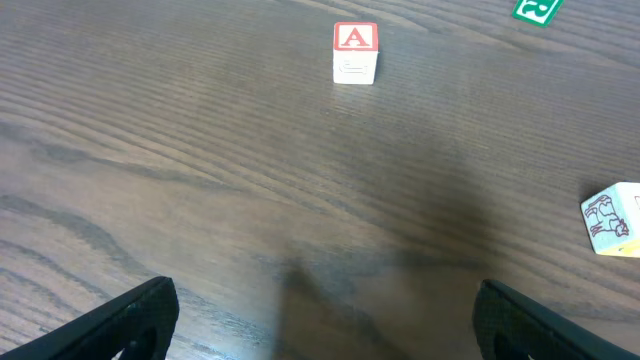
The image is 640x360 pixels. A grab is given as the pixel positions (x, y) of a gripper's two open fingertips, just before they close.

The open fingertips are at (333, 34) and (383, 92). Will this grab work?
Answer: Yes

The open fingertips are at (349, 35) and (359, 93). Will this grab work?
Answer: Yes

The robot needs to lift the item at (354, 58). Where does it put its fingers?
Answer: [[318, 62], [389, 63]]

